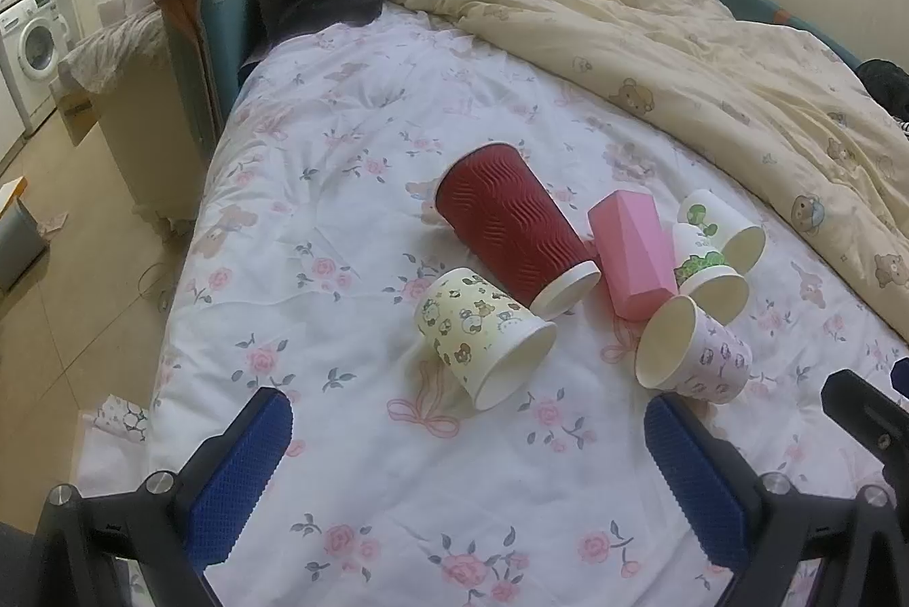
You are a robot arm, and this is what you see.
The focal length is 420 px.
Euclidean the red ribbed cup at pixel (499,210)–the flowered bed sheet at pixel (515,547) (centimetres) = 22.6
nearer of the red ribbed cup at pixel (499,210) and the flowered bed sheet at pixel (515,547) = flowered bed sheet
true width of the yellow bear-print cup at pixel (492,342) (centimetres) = 5.6
